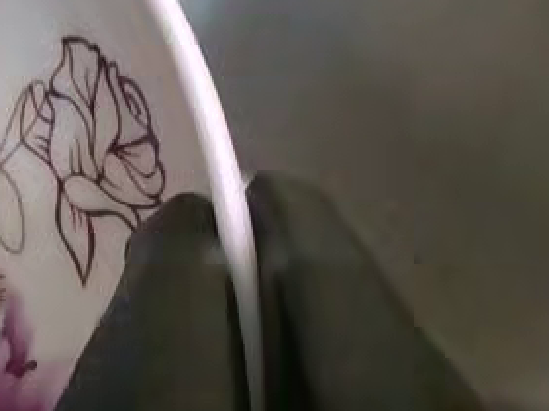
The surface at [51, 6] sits 11.1 cm from the camera.
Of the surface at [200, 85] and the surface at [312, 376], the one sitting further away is the surface at [200, 85].
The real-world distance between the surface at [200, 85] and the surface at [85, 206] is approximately 3.3 cm.
